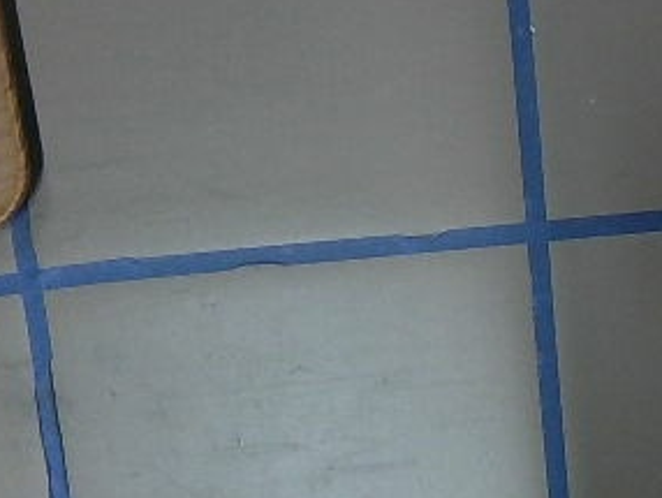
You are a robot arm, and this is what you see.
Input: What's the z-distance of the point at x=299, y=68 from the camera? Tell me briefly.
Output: Roughly 513 millimeters from the viewpoint.
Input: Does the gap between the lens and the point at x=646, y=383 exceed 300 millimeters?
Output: Yes
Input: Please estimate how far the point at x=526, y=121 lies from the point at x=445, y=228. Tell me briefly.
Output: 62 millimeters or so.
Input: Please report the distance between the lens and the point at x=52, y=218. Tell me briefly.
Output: Approximately 532 millimeters.
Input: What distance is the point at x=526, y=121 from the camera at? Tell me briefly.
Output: Somewhere near 498 millimeters.
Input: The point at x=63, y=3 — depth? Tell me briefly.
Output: Around 527 millimeters.
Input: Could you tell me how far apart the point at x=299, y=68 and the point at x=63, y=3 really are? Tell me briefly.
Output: 111 millimeters or so.
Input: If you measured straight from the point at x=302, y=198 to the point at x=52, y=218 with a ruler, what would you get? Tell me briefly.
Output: Around 118 millimeters, point to point.
